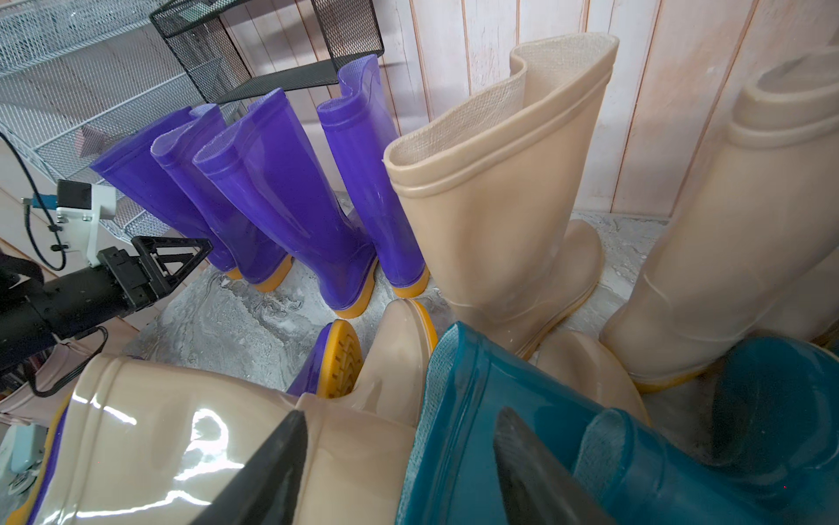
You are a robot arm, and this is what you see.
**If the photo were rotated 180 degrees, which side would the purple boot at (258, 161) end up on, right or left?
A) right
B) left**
A

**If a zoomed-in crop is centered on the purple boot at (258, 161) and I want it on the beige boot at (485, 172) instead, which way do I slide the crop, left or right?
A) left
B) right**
B

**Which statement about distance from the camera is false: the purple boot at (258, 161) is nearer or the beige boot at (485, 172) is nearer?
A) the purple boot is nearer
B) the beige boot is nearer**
A

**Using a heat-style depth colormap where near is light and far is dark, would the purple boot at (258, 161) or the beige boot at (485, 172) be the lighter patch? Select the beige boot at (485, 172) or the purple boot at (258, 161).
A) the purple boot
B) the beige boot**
B

